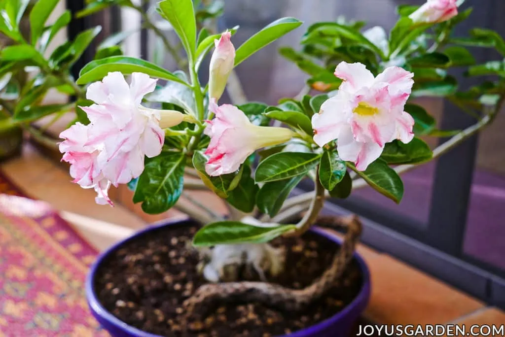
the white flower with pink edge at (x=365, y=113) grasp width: 0.074 metres
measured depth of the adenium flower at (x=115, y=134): 0.537 metres
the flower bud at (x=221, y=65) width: 0.018 metres
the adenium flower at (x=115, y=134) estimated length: 0.092 metres
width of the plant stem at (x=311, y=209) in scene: 0.011 metres
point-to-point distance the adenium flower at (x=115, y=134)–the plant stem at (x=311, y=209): 0.234 metres
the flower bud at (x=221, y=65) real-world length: 0.055 metres
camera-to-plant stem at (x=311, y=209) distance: 0.705 metres
